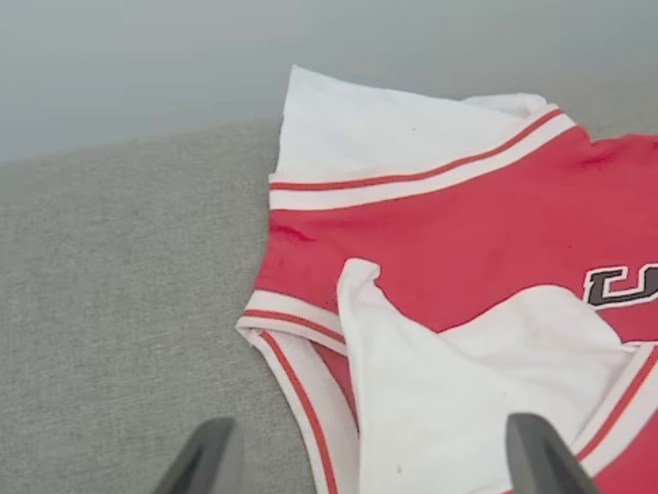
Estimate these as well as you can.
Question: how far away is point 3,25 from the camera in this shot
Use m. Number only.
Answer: 0.553

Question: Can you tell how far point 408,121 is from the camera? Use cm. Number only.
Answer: 35.3

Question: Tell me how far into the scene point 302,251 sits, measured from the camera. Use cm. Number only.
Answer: 31.7

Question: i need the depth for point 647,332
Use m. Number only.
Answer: 0.275

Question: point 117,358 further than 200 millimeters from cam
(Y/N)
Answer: Y.

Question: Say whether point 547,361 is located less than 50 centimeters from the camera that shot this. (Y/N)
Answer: Y.

